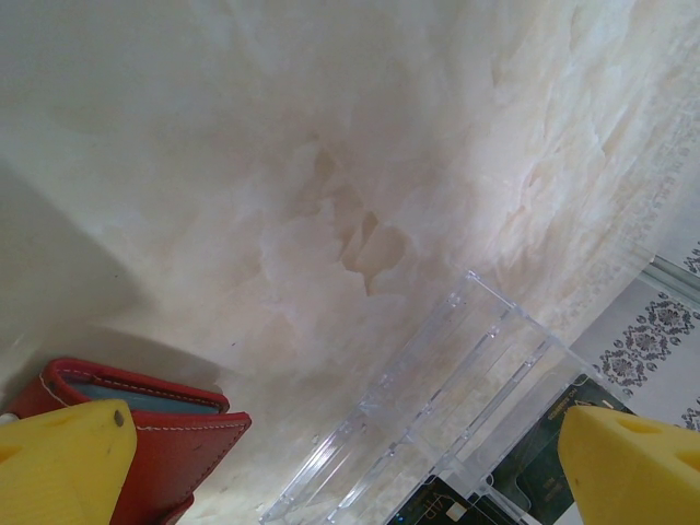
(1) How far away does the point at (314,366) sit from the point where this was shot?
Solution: 19.3 cm
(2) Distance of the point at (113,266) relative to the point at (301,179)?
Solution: 5.4 cm
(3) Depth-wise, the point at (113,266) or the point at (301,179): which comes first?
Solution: The point at (113,266)
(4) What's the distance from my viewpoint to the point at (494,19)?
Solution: 13.6 cm
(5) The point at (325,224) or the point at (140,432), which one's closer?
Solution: The point at (140,432)
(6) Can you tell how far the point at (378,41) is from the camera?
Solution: 11.3 cm
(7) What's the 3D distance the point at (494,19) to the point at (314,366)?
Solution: 15.0 cm
